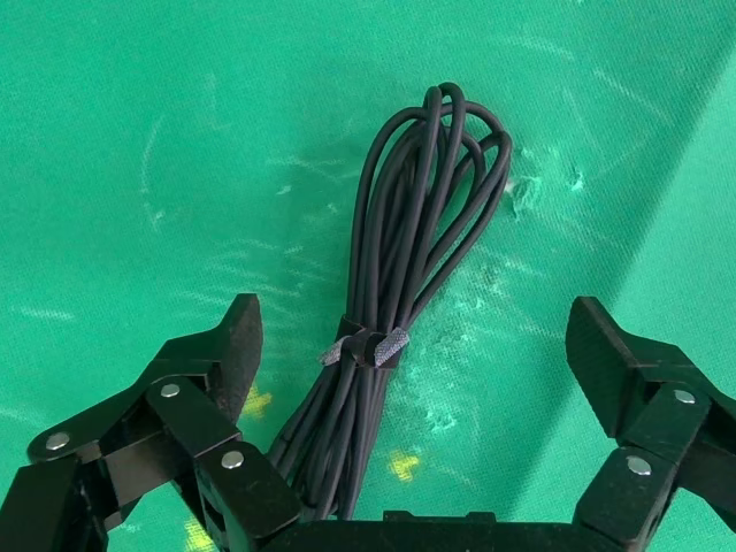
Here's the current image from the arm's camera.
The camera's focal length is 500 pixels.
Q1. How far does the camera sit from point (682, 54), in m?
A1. 0.178

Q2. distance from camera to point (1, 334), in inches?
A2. 7.5

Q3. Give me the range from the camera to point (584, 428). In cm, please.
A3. 18.7

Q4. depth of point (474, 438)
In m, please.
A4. 0.188

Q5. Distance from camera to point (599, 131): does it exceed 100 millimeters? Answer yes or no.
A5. yes

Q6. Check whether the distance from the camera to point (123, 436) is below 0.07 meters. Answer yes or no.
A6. no

